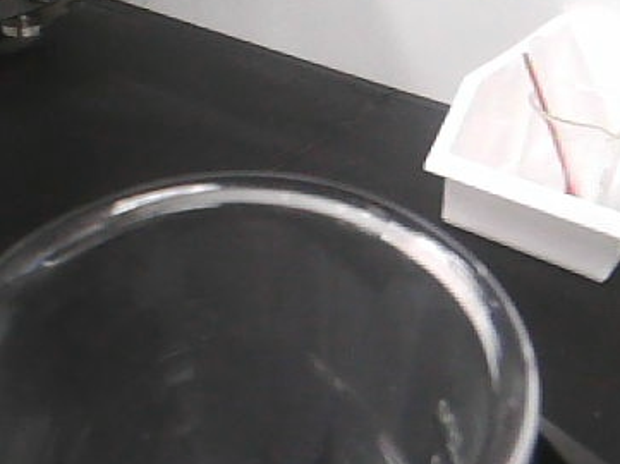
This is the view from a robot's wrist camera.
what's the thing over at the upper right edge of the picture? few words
white plastic tray
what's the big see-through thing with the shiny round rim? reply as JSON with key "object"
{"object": "round dish"}
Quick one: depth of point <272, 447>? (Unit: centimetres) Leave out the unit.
12.4
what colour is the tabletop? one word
black
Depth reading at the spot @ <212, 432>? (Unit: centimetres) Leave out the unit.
12.2
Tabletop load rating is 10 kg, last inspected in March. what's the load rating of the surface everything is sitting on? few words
10 kg
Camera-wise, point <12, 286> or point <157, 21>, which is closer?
point <12, 286>
